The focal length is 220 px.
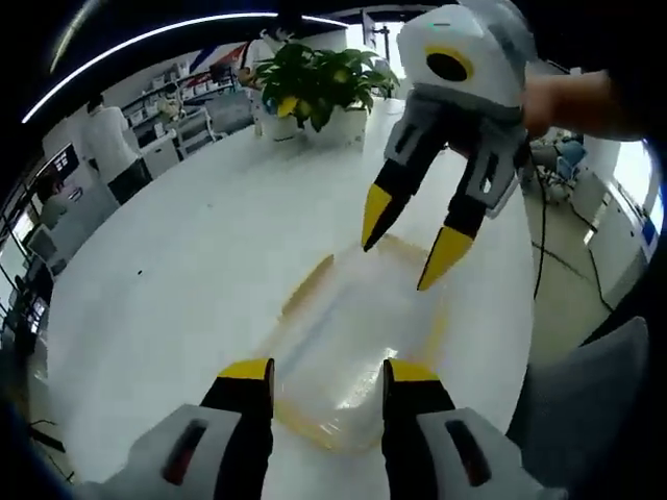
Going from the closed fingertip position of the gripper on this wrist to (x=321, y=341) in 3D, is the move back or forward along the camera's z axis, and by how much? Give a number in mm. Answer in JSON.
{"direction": "forward", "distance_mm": 92}

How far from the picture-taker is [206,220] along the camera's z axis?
386mm

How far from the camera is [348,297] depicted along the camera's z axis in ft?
0.82

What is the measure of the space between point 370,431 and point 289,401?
8.1 cm

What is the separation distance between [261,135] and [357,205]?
623mm

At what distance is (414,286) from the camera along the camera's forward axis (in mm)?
250

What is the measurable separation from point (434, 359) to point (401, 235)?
18.1 cm

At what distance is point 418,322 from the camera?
219mm

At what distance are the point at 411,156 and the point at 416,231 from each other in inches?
7.74

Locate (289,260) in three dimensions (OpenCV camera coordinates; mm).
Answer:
(-55, 4, 294)

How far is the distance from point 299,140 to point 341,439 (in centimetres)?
75.0

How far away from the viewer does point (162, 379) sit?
0.18 metres

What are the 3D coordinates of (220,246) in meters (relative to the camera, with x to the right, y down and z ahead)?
(-0.179, -0.019, 0.329)

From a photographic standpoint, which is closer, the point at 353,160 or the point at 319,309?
the point at 319,309

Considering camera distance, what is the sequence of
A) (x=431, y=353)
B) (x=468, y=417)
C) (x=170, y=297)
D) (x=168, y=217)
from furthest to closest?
(x=168, y=217), (x=170, y=297), (x=431, y=353), (x=468, y=417)

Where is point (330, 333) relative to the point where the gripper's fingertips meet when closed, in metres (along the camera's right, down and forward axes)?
(0.003, 0.029, 0.096)

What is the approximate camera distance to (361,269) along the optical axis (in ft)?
0.90

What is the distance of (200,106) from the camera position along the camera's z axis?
3297 mm

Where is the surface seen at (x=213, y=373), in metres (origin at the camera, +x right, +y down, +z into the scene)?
(-0.128, 0.127, 0.193)

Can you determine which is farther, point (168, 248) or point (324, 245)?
point (168, 248)

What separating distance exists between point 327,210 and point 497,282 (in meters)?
0.29

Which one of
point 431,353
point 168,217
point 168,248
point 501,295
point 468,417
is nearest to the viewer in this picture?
point 468,417

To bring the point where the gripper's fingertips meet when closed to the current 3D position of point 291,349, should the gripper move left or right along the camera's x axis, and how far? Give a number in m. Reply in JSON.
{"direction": "left", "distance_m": 0.037}

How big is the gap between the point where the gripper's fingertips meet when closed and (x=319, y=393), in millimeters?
95

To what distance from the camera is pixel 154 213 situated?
0.46 meters

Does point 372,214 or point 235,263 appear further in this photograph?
point 235,263

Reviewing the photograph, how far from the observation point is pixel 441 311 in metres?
0.22
